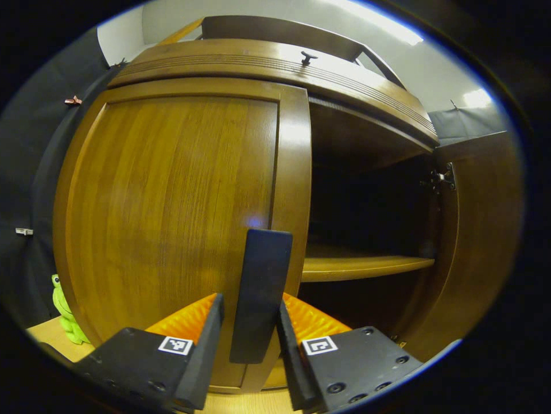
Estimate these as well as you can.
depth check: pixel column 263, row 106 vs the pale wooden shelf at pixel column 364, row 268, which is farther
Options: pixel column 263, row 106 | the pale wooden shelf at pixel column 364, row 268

the pale wooden shelf at pixel column 364, row 268

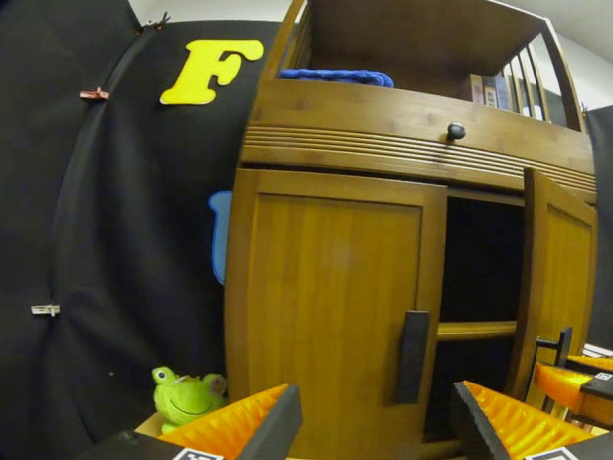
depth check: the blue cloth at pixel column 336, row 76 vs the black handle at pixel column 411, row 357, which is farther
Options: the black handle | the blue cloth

the blue cloth

